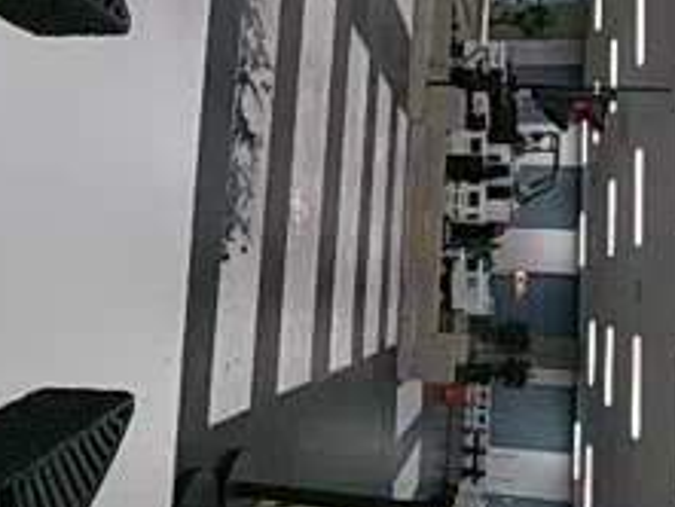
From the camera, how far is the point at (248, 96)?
2.75 metres
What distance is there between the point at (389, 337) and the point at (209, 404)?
3.68 metres
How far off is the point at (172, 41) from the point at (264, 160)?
2.29 metres
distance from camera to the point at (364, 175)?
4.87 metres
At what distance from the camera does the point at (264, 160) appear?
2.94 metres
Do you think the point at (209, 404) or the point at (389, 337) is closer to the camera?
the point at (209, 404)
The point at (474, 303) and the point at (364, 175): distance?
5.16 metres
